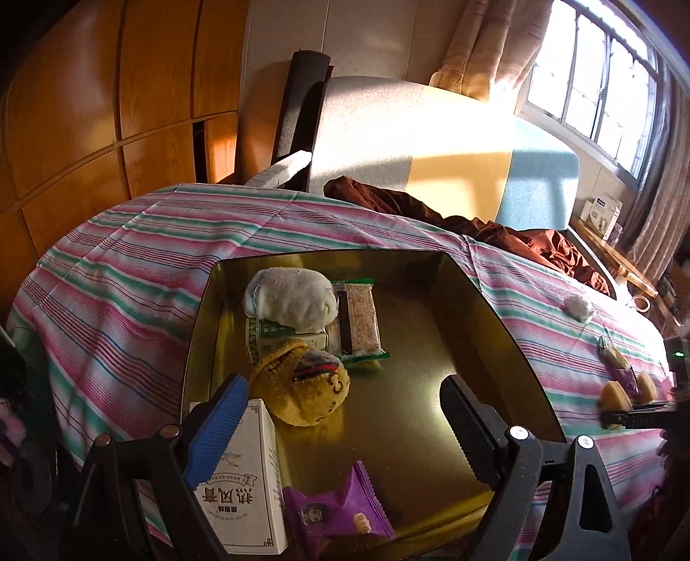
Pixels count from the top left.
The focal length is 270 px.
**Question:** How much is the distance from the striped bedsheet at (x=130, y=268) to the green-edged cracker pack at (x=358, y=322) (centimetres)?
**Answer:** 35.9

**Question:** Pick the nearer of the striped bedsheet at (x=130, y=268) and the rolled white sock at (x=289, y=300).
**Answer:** rolled white sock

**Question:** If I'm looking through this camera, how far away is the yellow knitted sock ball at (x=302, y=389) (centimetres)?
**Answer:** 16.7

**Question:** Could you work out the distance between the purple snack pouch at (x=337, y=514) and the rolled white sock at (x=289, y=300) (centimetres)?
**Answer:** 15.7

